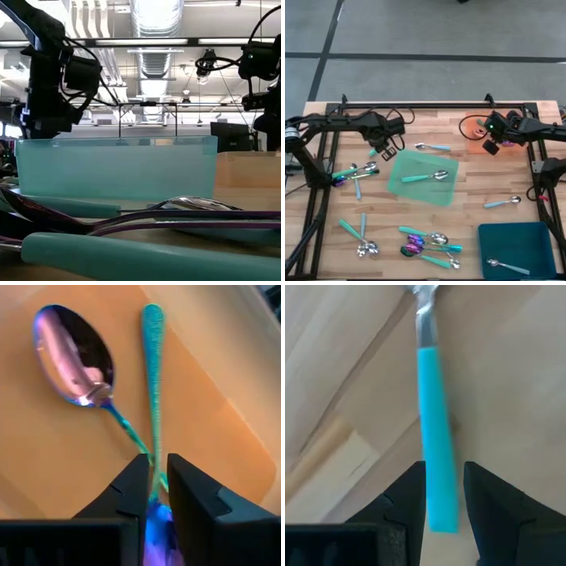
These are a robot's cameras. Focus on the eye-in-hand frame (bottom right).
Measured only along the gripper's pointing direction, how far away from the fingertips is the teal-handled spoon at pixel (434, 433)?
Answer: approx. 30 millimeters
